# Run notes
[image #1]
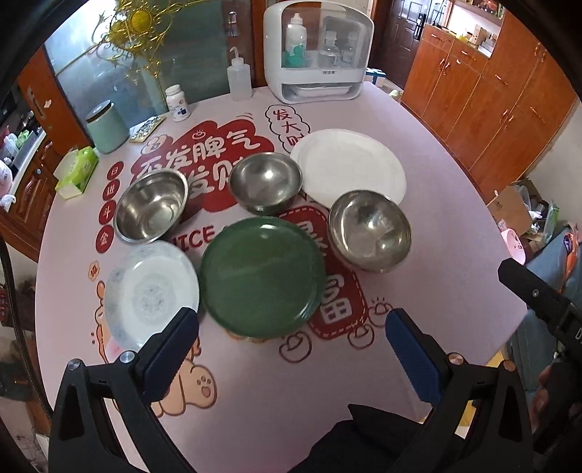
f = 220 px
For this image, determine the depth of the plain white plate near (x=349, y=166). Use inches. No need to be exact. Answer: It's about 16 inches away.
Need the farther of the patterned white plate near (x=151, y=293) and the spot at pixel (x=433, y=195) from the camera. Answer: The spot at pixel (x=433, y=195) is the more distant one.
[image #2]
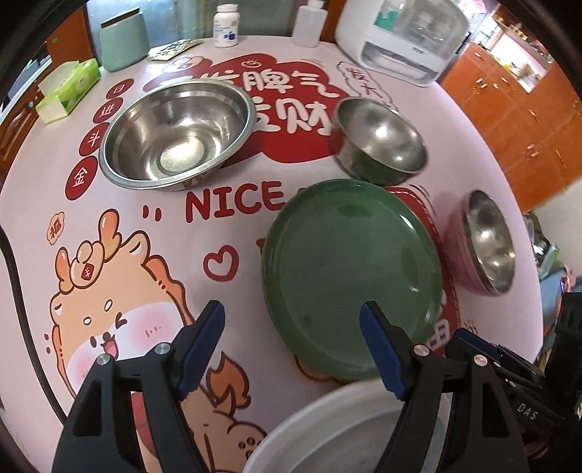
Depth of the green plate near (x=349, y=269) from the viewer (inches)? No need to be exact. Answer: The green plate near (x=349, y=269) sits about 7 inches away.
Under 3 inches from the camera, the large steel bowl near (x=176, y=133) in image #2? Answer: No
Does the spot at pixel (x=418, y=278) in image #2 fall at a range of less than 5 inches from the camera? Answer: No
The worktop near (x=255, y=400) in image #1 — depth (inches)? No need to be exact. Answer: The depth is 10 inches.
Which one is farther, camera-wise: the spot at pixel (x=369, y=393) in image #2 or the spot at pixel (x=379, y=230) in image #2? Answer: The spot at pixel (x=379, y=230) in image #2 is the farther one.
